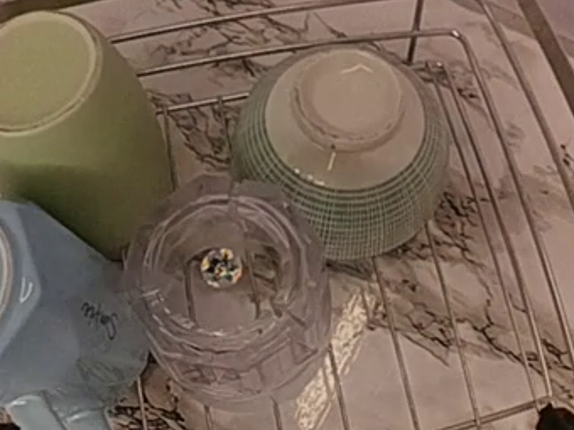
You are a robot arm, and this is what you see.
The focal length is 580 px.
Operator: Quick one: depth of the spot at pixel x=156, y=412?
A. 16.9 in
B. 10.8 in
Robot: B
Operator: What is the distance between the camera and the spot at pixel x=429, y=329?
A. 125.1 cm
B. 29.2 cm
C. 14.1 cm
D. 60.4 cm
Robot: B
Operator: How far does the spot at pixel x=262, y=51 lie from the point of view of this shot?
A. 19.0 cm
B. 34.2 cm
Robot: B
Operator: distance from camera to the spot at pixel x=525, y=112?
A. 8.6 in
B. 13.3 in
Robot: B
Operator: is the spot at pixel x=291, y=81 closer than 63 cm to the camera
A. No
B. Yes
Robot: B
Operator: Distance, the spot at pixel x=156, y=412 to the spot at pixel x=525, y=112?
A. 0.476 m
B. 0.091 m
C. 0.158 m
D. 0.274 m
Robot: D
